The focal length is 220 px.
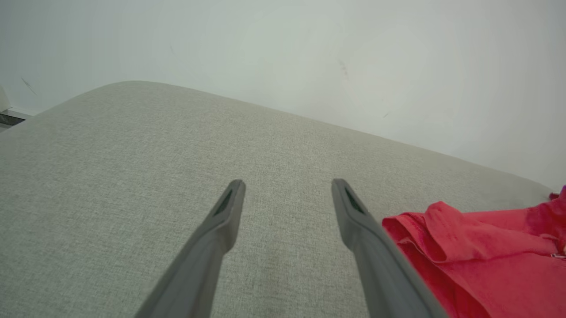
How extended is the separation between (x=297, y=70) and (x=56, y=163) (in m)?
0.47

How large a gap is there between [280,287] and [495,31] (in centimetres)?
67.2

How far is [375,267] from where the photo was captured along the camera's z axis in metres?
0.06

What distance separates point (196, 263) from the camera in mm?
60

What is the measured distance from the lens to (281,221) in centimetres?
19.5

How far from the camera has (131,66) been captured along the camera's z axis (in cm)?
56.6

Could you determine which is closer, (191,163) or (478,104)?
(191,163)

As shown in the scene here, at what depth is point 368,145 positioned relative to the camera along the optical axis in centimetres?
35.1

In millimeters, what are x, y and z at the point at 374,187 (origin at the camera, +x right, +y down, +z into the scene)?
(113, 42, 263)

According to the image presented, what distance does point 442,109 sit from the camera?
1.836 feet

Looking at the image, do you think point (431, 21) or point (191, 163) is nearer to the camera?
point (191, 163)

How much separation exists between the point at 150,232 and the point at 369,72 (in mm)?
540

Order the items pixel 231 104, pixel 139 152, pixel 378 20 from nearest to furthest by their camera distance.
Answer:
pixel 139 152 → pixel 231 104 → pixel 378 20

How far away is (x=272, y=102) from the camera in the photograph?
0.58m

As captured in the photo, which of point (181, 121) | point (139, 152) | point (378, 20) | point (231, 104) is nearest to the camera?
point (139, 152)

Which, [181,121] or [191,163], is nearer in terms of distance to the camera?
[191,163]

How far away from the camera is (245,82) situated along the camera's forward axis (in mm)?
558

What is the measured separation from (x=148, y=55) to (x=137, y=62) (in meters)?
0.04

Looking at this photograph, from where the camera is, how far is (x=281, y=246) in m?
0.18

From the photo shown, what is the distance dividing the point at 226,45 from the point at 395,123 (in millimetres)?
481

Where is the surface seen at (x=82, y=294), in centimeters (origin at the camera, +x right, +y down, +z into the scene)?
(-12.3, 8.8, 12.7)

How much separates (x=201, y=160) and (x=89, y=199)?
100mm

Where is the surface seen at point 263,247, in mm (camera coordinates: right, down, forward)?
(-14, 77, 174)
